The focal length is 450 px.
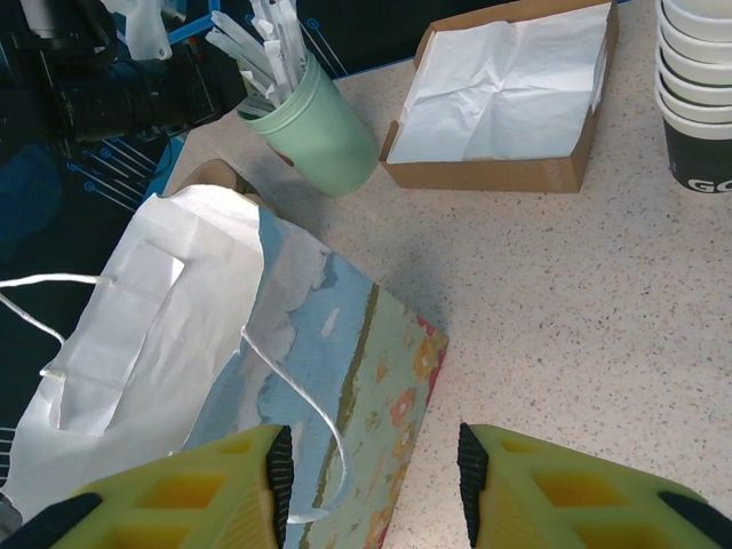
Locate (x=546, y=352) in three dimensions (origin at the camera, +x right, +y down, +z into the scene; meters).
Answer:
(0.155, 0.064, 0.388)

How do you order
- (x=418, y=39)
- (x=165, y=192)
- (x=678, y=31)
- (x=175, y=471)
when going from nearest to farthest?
(x=175, y=471) < (x=678, y=31) < (x=418, y=39) < (x=165, y=192)

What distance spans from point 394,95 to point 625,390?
1.547ft

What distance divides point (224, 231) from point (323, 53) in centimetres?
46.9

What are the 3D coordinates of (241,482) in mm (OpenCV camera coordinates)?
(-19, 31, 67)

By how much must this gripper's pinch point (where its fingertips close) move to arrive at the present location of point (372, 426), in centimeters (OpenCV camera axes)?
(0.2, 7.7, 24.7)

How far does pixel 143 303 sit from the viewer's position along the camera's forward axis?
0.318 metres

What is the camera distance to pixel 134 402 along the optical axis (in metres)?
0.317

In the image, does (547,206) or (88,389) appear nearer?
(88,389)

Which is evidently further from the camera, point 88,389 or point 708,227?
point 708,227

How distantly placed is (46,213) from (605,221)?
849 mm

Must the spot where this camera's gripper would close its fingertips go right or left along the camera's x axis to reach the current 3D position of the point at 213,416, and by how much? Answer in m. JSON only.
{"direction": "left", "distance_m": 0.075}

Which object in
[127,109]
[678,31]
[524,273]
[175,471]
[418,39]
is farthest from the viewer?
[418,39]

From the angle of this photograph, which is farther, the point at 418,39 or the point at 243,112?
the point at 418,39

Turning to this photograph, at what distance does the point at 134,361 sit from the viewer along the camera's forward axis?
318mm

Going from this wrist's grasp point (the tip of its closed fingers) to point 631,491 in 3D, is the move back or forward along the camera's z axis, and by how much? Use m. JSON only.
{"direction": "back", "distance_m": 0.030}

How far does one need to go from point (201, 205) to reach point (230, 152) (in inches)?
20.74

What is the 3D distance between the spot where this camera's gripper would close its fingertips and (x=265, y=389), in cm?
17.6

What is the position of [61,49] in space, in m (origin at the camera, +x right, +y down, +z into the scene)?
(-0.213, -0.160, 0.309)

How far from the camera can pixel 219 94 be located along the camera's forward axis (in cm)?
40.7

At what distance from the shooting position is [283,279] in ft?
0.828

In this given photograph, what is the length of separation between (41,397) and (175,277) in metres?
0.111

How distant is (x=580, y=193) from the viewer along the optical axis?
43.0 cm

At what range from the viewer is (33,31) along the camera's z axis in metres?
0.299

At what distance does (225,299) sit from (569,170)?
32.2cm

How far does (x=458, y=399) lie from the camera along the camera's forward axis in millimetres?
411

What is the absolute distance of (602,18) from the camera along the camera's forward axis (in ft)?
1.458
